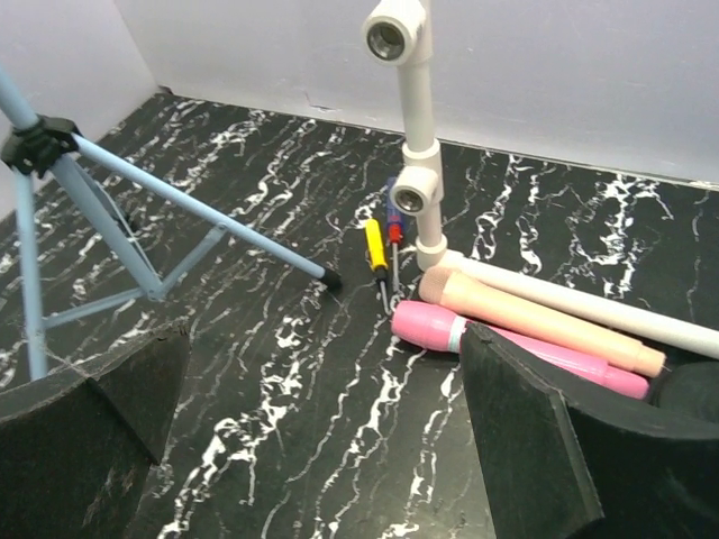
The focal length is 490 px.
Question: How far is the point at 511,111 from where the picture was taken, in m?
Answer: Around 0.671 meters.

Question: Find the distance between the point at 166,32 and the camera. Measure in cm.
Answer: Around 86.8 centimeters.

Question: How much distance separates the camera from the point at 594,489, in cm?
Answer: Around 7.2 centimeters.

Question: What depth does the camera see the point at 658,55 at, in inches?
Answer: Around 21.4 inches.

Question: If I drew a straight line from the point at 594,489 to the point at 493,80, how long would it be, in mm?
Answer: Around 662 millimeters.

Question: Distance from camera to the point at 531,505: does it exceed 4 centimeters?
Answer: Yes.

